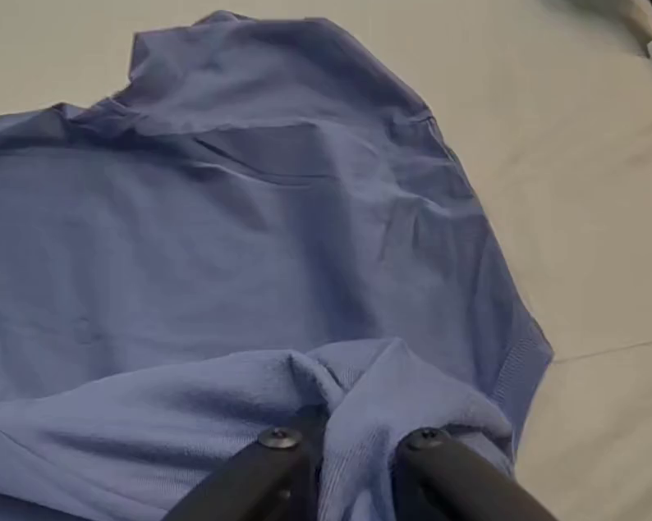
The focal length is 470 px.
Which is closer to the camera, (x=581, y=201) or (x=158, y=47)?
(x=581, y=201)

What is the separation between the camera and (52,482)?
153mm

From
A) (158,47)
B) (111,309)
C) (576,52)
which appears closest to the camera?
(111,309)

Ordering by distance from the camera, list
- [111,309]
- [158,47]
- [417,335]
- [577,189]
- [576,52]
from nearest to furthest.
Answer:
[417,335]
[111,309]
[577,189]
[158,47]
[576,52]

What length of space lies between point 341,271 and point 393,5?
0.29 metres

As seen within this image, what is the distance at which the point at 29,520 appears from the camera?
15.8 centimetres

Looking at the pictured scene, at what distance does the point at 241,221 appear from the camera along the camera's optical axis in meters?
0.25

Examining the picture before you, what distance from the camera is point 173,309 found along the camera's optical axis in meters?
0.23

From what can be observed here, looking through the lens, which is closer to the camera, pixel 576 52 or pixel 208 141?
pixel 208 141

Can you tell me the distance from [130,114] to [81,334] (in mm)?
140

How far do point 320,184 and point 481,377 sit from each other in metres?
0.13

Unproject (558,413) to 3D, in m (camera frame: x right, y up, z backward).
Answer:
(0.102, -0.071, -0.187)

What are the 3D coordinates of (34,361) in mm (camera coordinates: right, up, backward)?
(-155, -57, -216)

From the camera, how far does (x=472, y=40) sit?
0.34m

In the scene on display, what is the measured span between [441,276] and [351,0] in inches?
11.77

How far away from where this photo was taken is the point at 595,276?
0.723ft

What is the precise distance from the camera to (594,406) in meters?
0.18

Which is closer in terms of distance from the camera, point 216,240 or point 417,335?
point 417,335

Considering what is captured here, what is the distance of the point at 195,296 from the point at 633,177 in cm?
27.3

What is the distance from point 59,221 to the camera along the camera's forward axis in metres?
0.26

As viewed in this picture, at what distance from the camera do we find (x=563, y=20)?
0.36 m

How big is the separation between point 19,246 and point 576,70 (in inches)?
16.69

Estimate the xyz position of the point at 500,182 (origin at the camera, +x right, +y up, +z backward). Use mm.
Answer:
(102, 45, -259)
